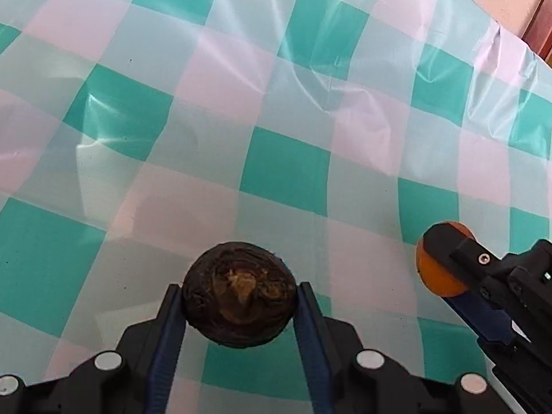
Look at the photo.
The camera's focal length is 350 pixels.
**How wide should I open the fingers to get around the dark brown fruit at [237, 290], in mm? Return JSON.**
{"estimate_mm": 37}

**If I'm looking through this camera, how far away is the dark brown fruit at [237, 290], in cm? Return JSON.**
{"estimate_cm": 10.7}

